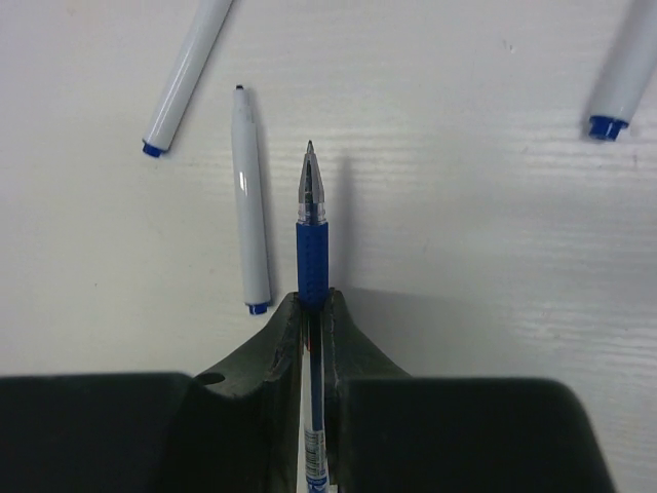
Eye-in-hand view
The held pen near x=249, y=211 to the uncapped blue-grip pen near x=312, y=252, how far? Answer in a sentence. The segment joining the held pen near x=249, y=211 and the uncapped blue-grip pen near x=312, y=252 has a length of 3.7 centimetres.
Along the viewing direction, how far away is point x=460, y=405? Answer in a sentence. Point x=460, y=405 lies at roughly 3.2 centimetres from the camera.
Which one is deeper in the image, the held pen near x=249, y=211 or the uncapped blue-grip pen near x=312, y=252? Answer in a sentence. Ranking the uncapped blue-grip pen near x=312, y=252 and the held pen near x=249, y=211 by depth, the farther comes out as the held pen.
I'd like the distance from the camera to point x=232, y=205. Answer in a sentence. From where the picture was taken, point x=232, y=205 is about 15.8 centimetres away.
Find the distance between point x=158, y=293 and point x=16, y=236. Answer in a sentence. The actual distance between point x=158, y=293 and point x=16, y=236 is close to 8.7 centimetres.
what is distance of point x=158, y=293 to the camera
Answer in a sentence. The z-distance from the camera to point x=158, y=293 is 17.6 centimetres.
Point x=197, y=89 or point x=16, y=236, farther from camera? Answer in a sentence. In terms of distance to the camera, between point x=197, y=89 and point x=16, y=236 the larger belongs to point x=16, y=236.
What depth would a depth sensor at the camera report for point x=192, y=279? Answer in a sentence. The range from the camera to point x=192, y=279 is 17.0 centimetres.
